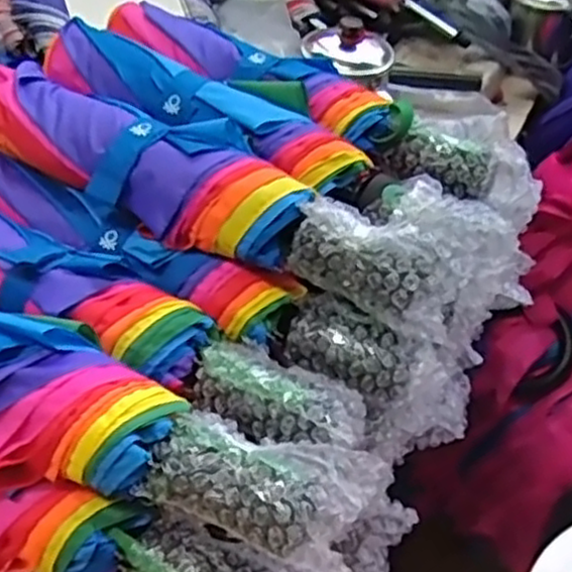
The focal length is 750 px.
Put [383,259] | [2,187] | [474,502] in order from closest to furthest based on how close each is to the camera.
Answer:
1. [383,259]
2. [2,187]
3. [474,502]

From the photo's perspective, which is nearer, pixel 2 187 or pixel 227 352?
pixel 227 352

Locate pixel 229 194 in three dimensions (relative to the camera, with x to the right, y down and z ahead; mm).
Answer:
(-29, -47, 390)

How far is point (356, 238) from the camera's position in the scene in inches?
14.49

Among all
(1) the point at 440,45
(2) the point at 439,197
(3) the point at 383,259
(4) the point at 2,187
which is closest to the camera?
(3) the point at 383,259

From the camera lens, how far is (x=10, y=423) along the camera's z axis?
0.331 m

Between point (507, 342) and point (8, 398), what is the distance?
730 mm

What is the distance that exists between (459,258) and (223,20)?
527mm

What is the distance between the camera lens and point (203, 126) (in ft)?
1.364

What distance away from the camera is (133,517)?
1.134ft

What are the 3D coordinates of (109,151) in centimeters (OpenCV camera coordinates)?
(-9.7, -7.4, 42.1)

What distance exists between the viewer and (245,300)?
0.399 m

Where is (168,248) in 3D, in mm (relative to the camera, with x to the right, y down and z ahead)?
(-64, -20, 413)

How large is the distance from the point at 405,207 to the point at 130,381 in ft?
0.565

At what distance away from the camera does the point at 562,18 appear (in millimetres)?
940

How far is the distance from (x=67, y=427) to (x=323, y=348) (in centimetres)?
13.4

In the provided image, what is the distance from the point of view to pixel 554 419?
35.36 inches

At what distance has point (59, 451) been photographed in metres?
0.329

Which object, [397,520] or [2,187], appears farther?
[2,187]

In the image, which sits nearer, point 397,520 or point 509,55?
point 397,520

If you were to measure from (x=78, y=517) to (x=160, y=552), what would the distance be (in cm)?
4.1

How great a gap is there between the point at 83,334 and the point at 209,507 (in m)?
0.108

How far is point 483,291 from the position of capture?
16.24 inches
